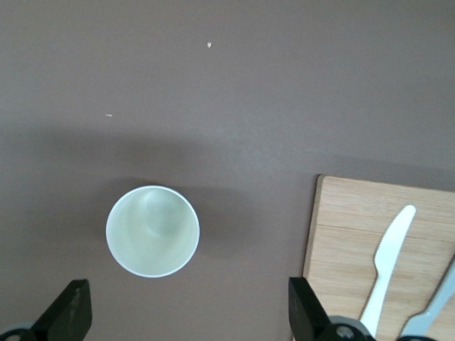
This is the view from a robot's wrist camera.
The correct sideways move for the gripper to avoid the cup is to the right.
From the camera's view, relative to the white knife at (386, 261), the cup is on the left.
Horizontally in the image, the grey knife at (446, 286) is, relative to the cup, to the right.
The vertical direction in the picture that takes the cup to the grey knife at (446, 286) is down.
